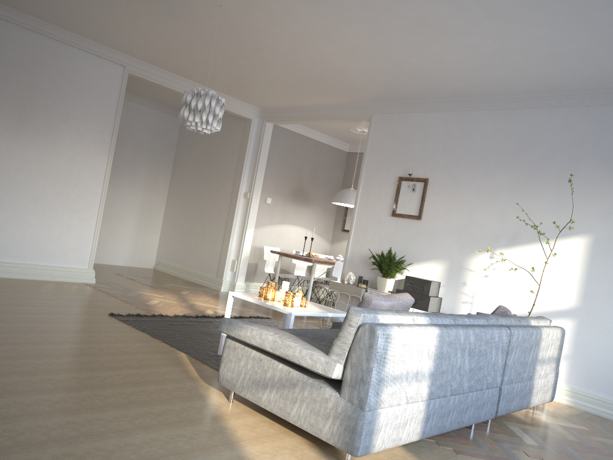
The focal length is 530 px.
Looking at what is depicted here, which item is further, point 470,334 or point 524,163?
point 524,163

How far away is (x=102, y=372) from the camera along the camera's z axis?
127 inches

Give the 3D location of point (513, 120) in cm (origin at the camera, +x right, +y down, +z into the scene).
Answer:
(208, -118, 531)

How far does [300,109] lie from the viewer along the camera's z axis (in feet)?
24.2

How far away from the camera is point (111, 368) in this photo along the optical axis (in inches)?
131

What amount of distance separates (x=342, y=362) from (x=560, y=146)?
3611mm

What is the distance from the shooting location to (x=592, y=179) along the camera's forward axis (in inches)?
187

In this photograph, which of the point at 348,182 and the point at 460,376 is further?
the point at 348,182

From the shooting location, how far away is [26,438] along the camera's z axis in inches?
86.7

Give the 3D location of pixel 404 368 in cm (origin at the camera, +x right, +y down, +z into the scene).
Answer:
(48, 63, 257)

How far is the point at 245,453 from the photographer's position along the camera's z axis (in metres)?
2.45

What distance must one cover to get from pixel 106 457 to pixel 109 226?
22.9 feet

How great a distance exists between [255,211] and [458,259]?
3483 mm

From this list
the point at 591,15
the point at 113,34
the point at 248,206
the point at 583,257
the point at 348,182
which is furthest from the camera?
the point at 348,182

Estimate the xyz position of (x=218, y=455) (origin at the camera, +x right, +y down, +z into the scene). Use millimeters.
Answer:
(-394, 969, 2371)

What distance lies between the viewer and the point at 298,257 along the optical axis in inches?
288

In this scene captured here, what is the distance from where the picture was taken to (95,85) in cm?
623

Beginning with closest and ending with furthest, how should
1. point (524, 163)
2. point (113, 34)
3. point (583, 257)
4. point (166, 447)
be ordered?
1. point (166, 447)
2. point (583, 257)
3. point (524, 163)
4. point (113, 34)

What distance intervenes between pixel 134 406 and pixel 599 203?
414cm

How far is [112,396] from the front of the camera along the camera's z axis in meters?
2.85

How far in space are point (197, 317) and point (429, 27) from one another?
3.50 meters

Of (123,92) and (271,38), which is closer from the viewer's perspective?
(271,38)

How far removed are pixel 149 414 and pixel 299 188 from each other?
6.40 meters
